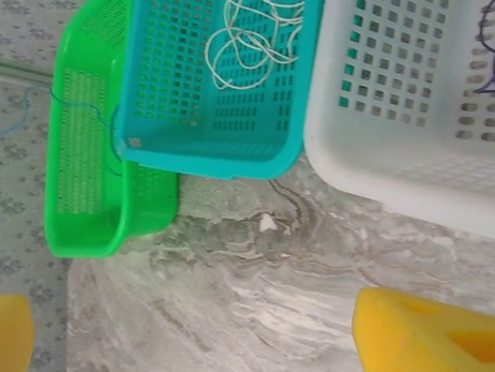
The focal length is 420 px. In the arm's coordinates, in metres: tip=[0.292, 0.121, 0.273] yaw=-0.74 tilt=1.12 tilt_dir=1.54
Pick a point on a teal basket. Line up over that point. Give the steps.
Teal basket: at (165, 56)
Spot straight below the gripper: right of the picture
Error right in the picture ≈ -0.281 m
Error up in the picture ≈ 0.262 m
Picture right, in the arm's axes = (cos(yaw), sin(yaw)) = (cos(-0.74), sin(-0.74)) = (0.738, -0.674)
Picture up, in the arm's axes = (-sin(yaw), cos(yaw)) = (0.674, 0.738)
Move = error right * picture right + error up * picture up = -0.281 * (0.738, -0.674) + 0.262 * (0.674, 0.738) = (-0.031, 0.383) m
Target = tip + move = (0.292, 0.121) + (-0.031, 0.383) = (0.261, 0.504) m
Distance to move = sqrt((-0.031)^2 + 0.383^2) = 0.384 m
Lined up before the move (within 0.02 m)? 0.384 >= 0.02, so no
